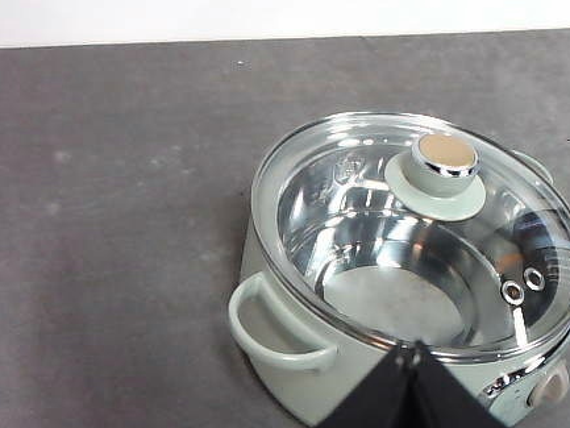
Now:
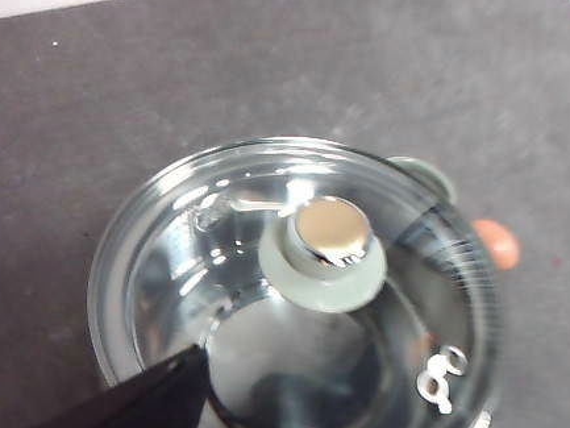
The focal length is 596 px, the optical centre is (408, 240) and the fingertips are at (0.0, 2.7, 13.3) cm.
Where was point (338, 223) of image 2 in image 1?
[452, 151]
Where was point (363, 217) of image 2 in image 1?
[472, 151]
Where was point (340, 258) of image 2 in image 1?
[449, 172]
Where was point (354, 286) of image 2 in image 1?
[457, 202]
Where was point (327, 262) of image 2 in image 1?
[439, 173]
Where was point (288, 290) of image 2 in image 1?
[405, 198]
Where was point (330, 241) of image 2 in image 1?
[444, 162]
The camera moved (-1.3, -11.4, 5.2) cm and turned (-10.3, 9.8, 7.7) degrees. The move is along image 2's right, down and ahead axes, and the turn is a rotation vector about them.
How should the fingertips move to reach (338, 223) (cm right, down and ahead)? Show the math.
Match in image 1: (452, 151)
Lens distortion: small
Corrected for the turn = (452, 151) rotated by (10.3, -9.8, -7.7) degrees = (329, 38)
Parallax in y = 38 − 223 = -185 px
Pixels from centre = 38 − 240 = -202 px
Depth = (focal length × move down − pixels from centre × move ahead) / parallax = (596 × (-11.4) − (-202) × 5.2) / (-185) = (-6794.4 − (-1050.4)) / (-185) = -5744 / (-185) = 31.0 cm
Right of the camera = (x − centre x) × depth / focal length = (338 − 408) × 31.0 / 596 = -3.6 cm
Down from the camera = (y − centre y) × depth / focal length = (223 − 240) × 31.0 / 596 = -0.9 cm
Offset = (right, down, depth) − fingertips = (-3.6, -0.9, 31.0) − (0.0, 2.7, 13.3) = (-3.6, -3.6, 17.7) cm
If I closed now, would that point be between the fingertips? no
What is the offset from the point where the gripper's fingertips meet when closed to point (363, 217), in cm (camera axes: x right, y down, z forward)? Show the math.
Match in image 1: (472, 151)
Lens distortion: small
Corrected for the turn = (472, 151) rotated by (10.3, -9.8, -7.7) degrees = (350, 36)
Parallax in y = 36 − 217 = -181 px
Pixels from centre = 36 − 240 = -204 px
Depth = (focal length × move down − pixels from centre × move ahead) / parallax = (596 × (-11.4) − (-204) × 5.2) / (-181) = (-6794.4 − (-1060.8)) / (-181) = -5733.6 / (-181) = 31.7 cm
Right of the camera = (x − centre x) × depth / focal length = (363 − 408) × 31.7 / 596 = -2.4 cm
Down from the camera = (y − centre y) × depth / focal length = (217 − 240) × 31.7 / 596 = -1.2 cm
Offset = (right, down, depth) − fingertips = (-2.4, -1.2, 31.7) − (0.0, 2.7, 13.3) = (-2.4, -3.9, 18.4) cm
If I closed now, would that point be between the fingertips? no
